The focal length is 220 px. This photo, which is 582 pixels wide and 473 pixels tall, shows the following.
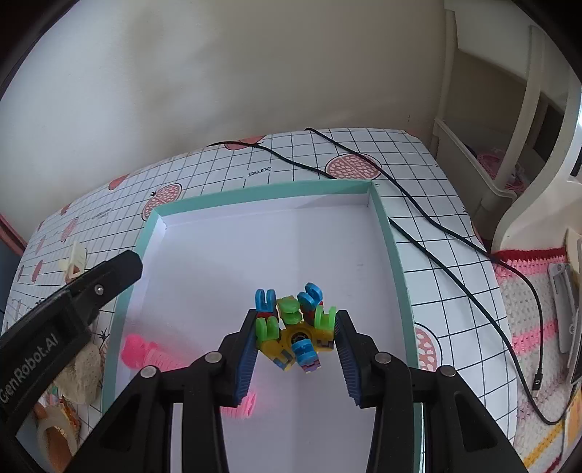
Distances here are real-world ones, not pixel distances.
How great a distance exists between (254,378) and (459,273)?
0.186 meters

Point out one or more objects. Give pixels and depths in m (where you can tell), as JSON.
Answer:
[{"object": "pink ribbed tube toy", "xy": [140, 351], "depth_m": 0.142}, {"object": "crocheted mat", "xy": [538, 291]}]

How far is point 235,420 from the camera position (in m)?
0.120

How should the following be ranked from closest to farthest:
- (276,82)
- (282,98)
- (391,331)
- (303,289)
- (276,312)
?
(276,312) → (391,331) → (303,289) → (276,82) → (282,98)

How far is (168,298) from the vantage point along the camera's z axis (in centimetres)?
17.7

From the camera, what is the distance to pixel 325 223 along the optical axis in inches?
7.77

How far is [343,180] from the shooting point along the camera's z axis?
0.610 ft

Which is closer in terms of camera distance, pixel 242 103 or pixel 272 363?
pixel 272 363

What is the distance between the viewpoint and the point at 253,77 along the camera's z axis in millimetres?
284

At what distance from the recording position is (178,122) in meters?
0.341

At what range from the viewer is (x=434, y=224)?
0.607 feet

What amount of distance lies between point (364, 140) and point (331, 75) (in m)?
0.145

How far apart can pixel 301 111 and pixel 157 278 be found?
1.163 ft

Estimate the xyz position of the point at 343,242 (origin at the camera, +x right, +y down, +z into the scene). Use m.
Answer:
(0.041, -0.012, 0.185)

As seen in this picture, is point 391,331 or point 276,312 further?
point 391,331

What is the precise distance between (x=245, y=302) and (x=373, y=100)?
1.275ft

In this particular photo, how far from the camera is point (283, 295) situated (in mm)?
166

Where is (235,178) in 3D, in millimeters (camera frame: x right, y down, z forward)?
(-74, -98, 260)
